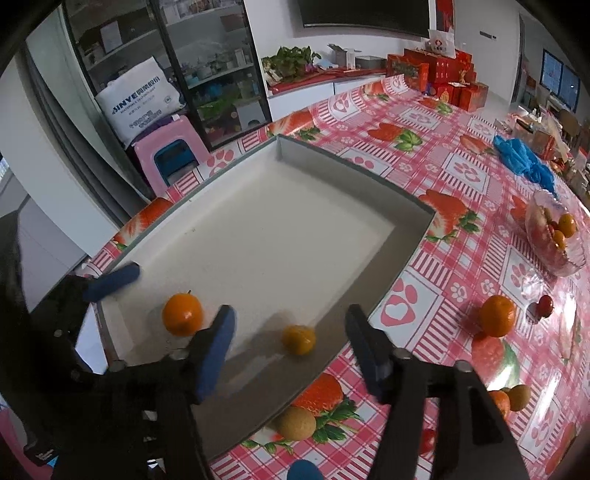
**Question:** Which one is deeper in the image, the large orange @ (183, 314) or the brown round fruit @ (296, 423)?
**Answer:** The large orange.

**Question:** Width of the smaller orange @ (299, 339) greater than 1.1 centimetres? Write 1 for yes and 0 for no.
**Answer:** 1

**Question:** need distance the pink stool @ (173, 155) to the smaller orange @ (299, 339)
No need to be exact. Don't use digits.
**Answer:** One hundred five centimetres.

